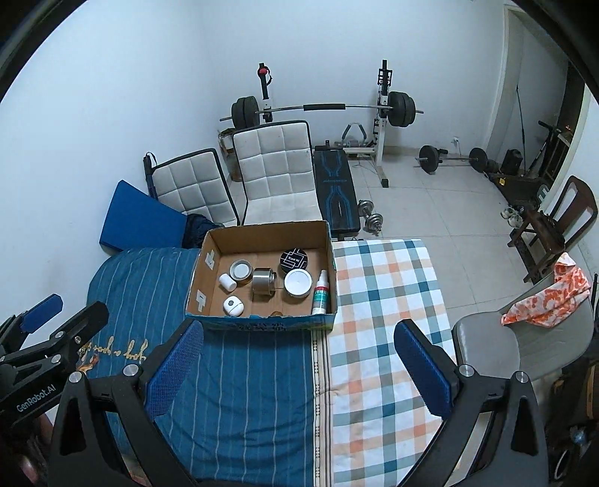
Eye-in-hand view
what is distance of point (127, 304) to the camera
Somewhere near 578 millimeters.

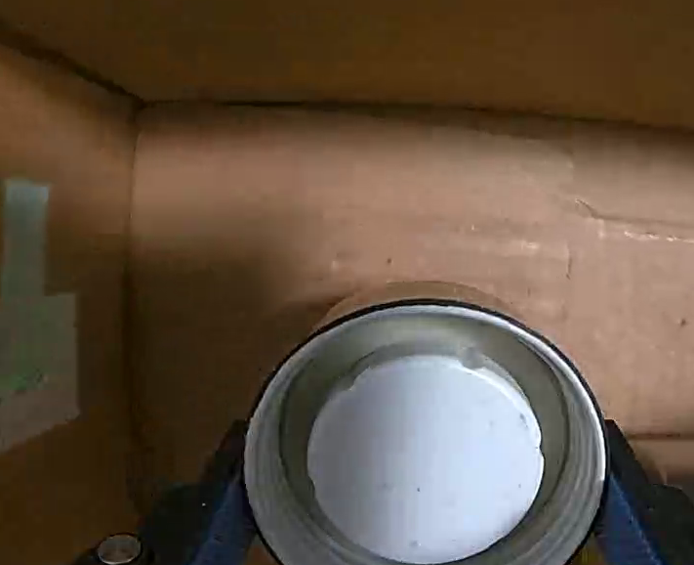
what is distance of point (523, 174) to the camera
Somewhere near 144 millimeters.

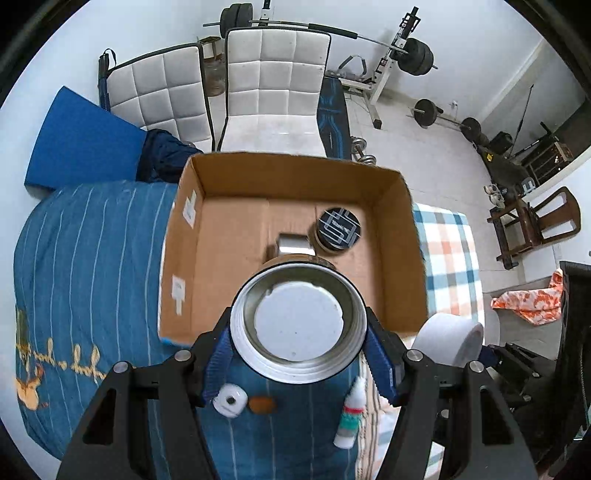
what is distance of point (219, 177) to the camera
Somewhere near 322 millimeters.

